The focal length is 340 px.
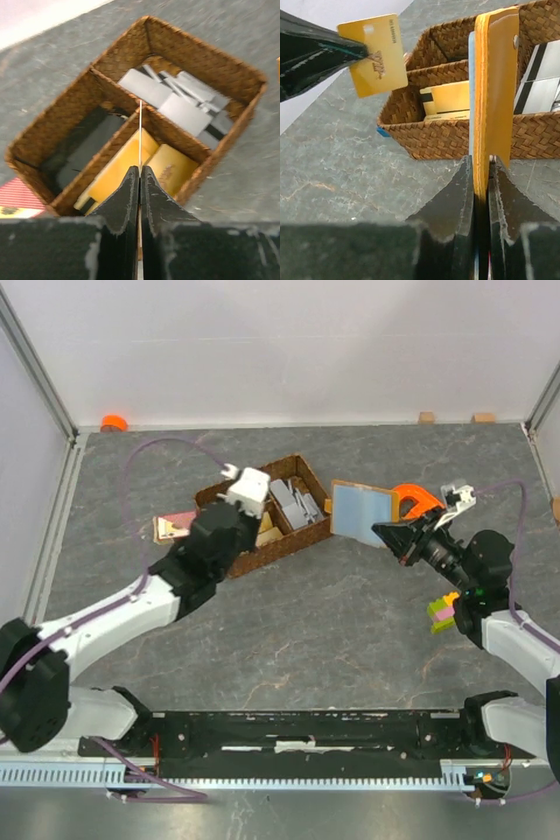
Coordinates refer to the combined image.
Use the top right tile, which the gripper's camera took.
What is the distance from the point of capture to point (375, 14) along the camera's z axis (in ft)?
2.824

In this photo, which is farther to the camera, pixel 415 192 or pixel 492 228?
pixel 415 192

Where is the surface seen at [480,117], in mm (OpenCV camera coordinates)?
(19, -7, 103)

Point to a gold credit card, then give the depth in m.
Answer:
(374, 53), 0.330 m

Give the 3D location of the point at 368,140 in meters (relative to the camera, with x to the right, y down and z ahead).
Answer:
(-0.080, 0.001, 0.571)

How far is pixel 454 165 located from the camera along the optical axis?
1.404 feet

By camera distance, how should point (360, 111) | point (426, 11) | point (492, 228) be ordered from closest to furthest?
point (492, 228)
point (360, 111)
point (426, 11)

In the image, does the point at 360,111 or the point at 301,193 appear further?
the point at 360,111

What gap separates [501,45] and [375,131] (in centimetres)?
48.0

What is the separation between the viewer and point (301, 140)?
27.63 inches

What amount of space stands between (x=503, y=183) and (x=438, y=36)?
0.447m

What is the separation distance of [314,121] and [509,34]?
647 mm

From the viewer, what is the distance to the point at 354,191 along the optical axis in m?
0.514

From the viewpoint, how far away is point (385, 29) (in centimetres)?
31.9

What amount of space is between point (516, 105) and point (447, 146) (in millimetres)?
98

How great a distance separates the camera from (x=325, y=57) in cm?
31.0

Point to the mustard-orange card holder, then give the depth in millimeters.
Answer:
(496, 84), 108 millimeters

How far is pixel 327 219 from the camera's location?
51.3 centimetres

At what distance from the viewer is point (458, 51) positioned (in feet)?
1.728
